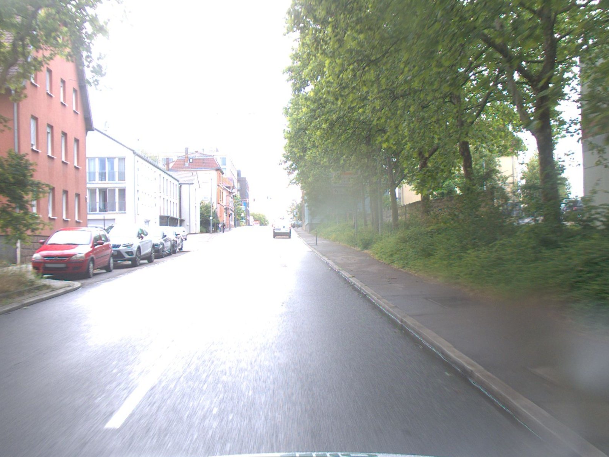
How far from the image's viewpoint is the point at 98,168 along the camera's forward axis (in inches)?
2264

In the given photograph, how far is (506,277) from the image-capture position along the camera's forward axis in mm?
12043

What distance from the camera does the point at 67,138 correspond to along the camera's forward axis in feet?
109

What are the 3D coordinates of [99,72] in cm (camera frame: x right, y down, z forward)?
(-534, -387, 1596)

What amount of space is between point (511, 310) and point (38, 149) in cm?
2555

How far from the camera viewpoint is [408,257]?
20071 millimetres

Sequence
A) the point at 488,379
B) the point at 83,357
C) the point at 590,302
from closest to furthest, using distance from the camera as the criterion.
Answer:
the point at 488,379 → the point at 83,357 → the point at 590,302

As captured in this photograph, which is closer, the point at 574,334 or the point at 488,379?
the point at 488,379

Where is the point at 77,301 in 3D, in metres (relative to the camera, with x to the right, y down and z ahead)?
(-4.50, 1.37, 12.10)

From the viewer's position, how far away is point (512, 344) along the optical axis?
24.4 ft

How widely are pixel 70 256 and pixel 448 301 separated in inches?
432

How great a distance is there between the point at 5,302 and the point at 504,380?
8.66 meters

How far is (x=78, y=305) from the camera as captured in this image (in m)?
11.7

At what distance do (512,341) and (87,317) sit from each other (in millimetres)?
6634

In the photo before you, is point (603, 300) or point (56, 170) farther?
point (56, 170)

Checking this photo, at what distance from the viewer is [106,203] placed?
188ft

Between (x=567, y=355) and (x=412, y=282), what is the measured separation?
28.1 ft

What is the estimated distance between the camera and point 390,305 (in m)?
11.4

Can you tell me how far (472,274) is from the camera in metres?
13.9

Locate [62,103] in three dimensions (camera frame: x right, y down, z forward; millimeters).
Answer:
(-12885, -6328, 32536)

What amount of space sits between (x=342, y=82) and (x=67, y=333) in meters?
7.45

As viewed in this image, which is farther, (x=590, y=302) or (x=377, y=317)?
(x=377, y=317)

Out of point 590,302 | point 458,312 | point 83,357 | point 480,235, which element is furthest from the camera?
point 480,235
